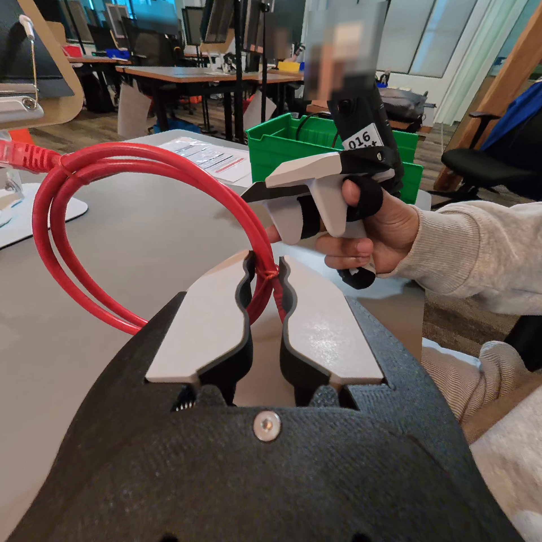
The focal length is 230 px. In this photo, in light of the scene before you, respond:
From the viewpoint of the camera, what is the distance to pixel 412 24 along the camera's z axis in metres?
4.610

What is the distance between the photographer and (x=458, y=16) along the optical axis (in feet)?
14.113

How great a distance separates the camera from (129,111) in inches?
83.96

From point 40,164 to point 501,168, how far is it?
232.9 centimetres

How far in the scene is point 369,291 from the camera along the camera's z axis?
27.7cm

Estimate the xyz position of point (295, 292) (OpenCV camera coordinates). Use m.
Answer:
(0.010, 0.009, 0.095)

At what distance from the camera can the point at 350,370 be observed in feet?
0.213

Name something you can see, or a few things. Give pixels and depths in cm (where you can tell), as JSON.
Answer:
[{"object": "coiled red cable", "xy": [132, 152]}, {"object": "green bin", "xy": [272, 152], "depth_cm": 38.5}, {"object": "office chair", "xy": [483, 170], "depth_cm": 152.7}, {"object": "grey table", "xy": [146, 234], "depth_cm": 32.4}, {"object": "printed sheet", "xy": [211, 158], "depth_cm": 56.0}]

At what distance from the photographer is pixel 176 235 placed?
32.8 cm

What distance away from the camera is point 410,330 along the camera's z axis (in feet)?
0.785

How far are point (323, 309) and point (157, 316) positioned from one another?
0.201 feet

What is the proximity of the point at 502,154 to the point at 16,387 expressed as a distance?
2.678m

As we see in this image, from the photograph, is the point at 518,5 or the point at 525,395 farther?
the point at 518,5

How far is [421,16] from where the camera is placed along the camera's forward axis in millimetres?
4500

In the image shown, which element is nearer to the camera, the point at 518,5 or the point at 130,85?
the point at 130,85

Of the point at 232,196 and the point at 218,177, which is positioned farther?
the point at 218,177

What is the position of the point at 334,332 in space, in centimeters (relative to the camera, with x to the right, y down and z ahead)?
(2.1, 2.1, 7.7)

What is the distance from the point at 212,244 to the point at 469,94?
6.870 m
